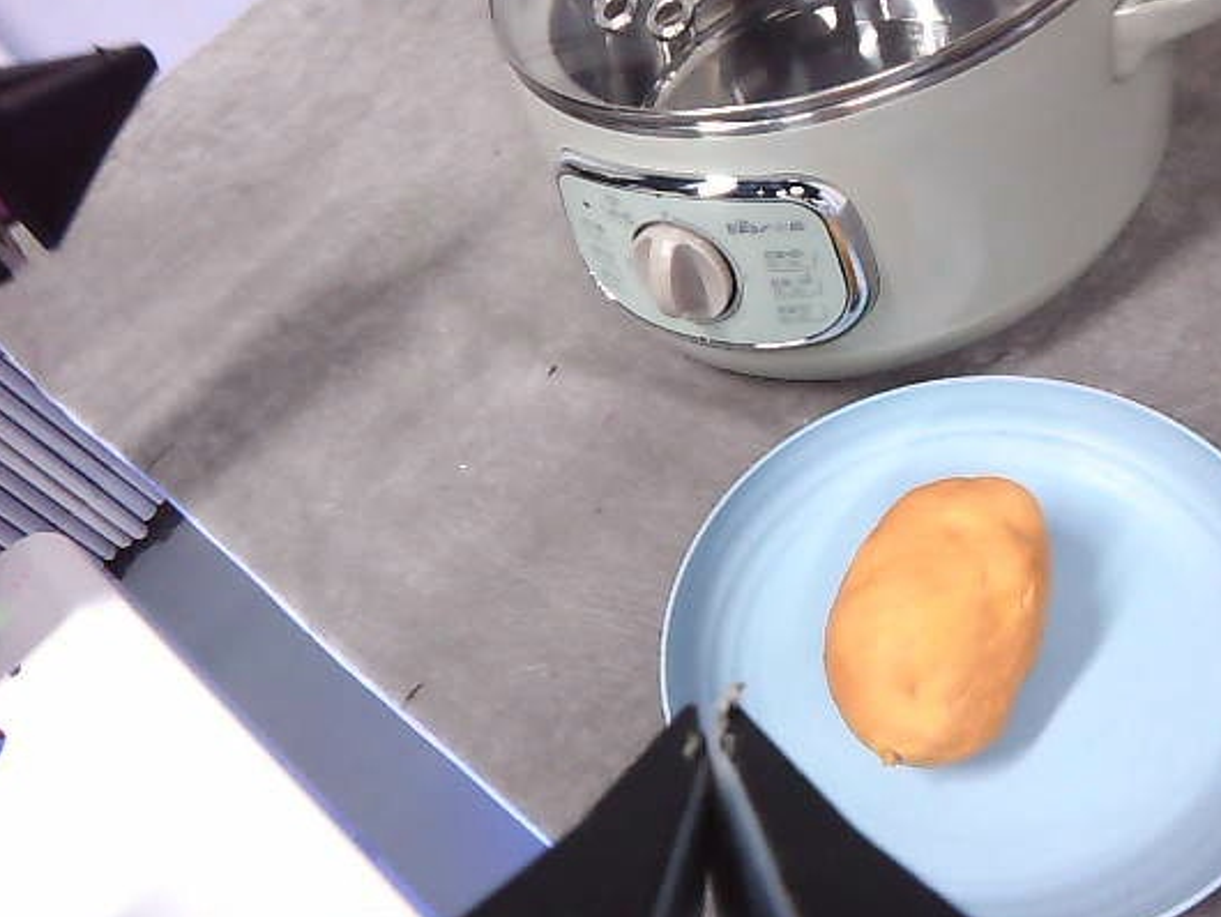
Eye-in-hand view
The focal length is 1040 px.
Cropping in from just one edge, from which edge, top or bottom, would the lid survive longer than the potato?
bottom
After turning the picture upside down, would the lid end up nearer the bottom edge than the potato?
yes
Should the operator aim the camera further right or left to push the potato out of the frame sooner?
left
Suppose a depth sensor's output is colored so far things are bright and near things are dark. Which of the potato or the lid shows up brighter?
the lid
If the camera were focused on the lid, would switching to the potato mean focusing nearer?
yes
